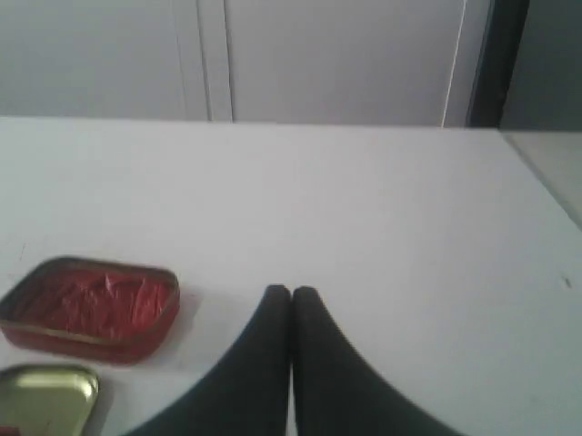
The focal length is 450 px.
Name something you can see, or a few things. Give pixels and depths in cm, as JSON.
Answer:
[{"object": "ink tin", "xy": [92, 308], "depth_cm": 37.0}, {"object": "lid", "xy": [45, 400], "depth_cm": 30.6}]

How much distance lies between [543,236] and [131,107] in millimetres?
821

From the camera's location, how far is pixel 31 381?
0.318 metres

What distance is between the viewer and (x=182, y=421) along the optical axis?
0.062 metres

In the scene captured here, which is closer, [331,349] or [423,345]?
[331,349]

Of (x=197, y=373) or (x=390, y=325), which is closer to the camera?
(x=197, y=373)

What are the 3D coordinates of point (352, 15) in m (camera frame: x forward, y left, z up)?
(0.866, -0.120, 0.354)

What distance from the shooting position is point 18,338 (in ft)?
1.132

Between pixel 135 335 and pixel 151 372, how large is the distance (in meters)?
0.031

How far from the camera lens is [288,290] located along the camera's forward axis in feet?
0.338

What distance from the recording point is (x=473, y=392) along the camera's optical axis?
0.309 m

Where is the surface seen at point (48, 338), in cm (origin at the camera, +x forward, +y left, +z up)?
(34.0, 18.1, -10.4)

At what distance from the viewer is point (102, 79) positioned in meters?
0.943

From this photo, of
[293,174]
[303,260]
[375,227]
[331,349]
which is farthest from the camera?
[293,174]

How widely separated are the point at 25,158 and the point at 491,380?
2.064 ft

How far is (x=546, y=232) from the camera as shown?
470 millimetres

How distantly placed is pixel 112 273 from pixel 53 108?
0.731 metres

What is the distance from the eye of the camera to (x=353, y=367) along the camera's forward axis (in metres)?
0.073
